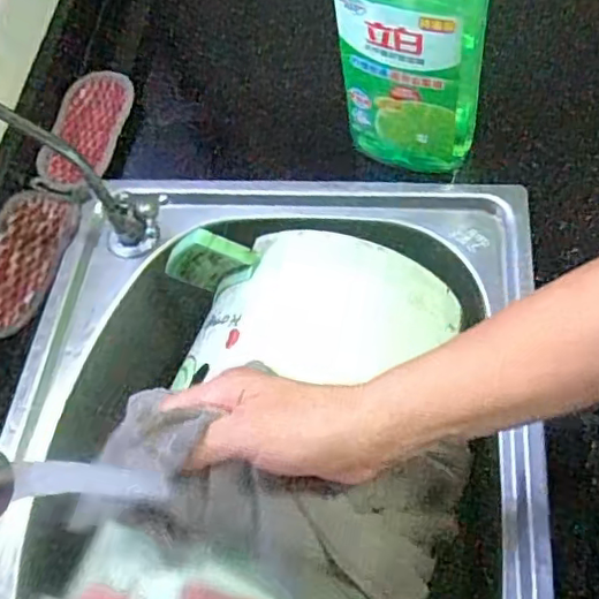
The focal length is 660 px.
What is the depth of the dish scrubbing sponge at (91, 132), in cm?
65.1
